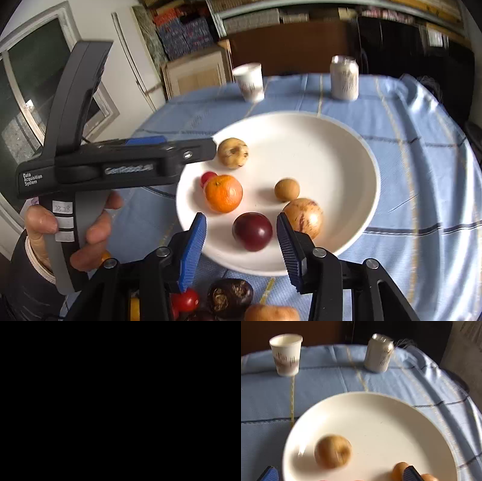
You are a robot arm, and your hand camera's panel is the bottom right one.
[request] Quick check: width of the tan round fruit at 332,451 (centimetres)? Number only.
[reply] 4.4
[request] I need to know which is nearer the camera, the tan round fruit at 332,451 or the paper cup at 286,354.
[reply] tan round fruit
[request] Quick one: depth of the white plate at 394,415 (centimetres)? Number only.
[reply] 27.5
